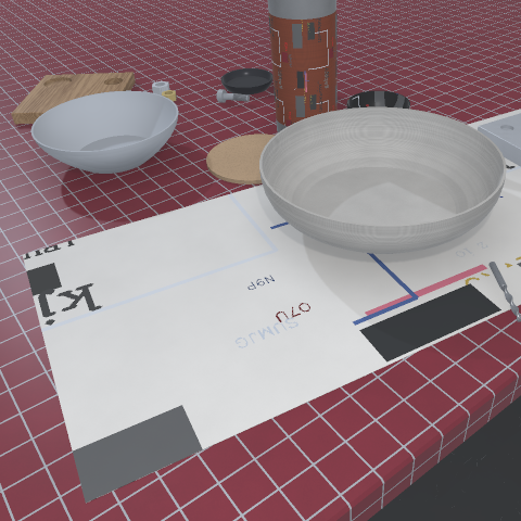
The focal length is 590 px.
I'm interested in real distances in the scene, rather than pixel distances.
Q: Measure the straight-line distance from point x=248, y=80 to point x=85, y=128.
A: 22.2 cm
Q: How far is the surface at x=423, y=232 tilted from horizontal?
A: 85 degrees
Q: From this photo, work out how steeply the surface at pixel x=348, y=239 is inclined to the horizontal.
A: 75 degrees
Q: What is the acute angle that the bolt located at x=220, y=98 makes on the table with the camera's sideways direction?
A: 19 degrees
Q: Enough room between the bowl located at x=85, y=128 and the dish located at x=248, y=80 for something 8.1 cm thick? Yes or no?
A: yes
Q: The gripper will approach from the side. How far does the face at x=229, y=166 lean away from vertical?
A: 90 degrees
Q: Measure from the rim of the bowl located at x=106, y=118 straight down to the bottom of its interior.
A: 3.7 cm
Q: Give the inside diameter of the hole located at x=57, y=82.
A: 3.3 cm
